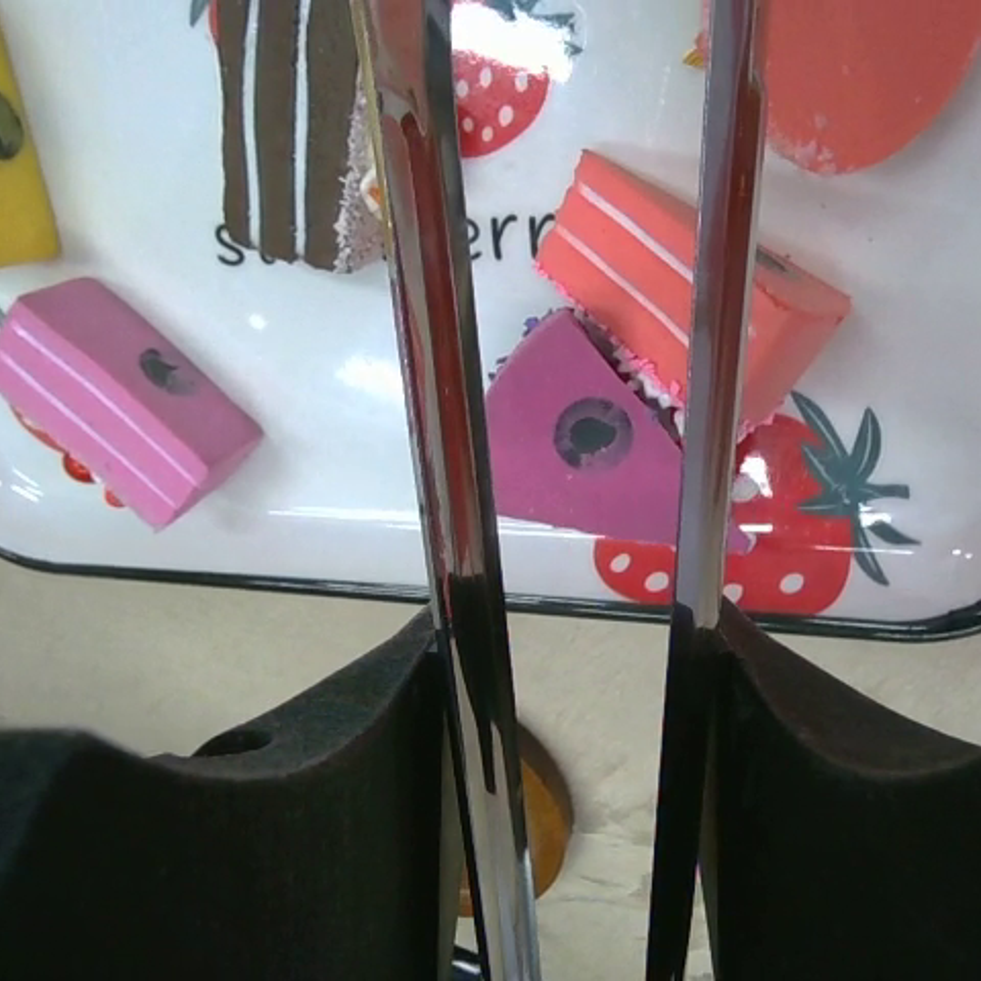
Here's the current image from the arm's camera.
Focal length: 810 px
Relative to the gripper, the white strawberry-print tray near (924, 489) is on the right.
The fingertips would draw level with the white strawberry-print tray after a forward move of 0.052 m.
